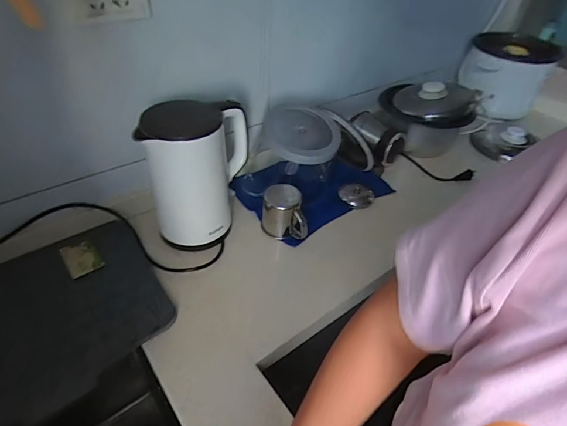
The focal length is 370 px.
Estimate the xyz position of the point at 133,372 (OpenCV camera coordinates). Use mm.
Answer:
(-268, 285, 665)

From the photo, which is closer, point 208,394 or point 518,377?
point 518,377

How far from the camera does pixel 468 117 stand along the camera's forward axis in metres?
0.956

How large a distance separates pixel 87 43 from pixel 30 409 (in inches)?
19.96

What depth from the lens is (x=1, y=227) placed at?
24.35 inches

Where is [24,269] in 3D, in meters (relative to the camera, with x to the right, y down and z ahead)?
(-0.433, 0.095, 0.624)

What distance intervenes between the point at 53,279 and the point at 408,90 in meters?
0.982

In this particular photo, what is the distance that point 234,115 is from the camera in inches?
25.56

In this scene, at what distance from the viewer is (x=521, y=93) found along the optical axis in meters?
1.196

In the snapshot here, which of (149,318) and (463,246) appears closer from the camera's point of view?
(463,246)

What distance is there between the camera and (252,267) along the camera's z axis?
0.680 meters

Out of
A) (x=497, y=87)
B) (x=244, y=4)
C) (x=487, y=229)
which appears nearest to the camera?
(x=487, y=229)

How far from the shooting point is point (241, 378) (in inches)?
21.02

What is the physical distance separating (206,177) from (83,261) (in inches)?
10.67

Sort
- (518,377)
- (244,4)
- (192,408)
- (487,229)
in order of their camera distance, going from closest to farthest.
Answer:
(518,377) < (487,229) < (192,408) < (244,4)

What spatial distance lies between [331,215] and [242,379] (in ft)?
1.300

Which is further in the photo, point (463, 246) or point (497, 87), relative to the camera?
point (497, 87)

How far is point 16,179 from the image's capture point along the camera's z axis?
0.615 meters

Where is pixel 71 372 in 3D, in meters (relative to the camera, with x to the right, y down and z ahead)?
(-0.296, 0.222, 0.519)

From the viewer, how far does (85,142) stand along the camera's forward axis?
0.649 meters

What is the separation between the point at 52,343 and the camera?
549 mm

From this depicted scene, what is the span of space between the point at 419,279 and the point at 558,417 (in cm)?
12.4

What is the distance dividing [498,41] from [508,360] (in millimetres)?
1331
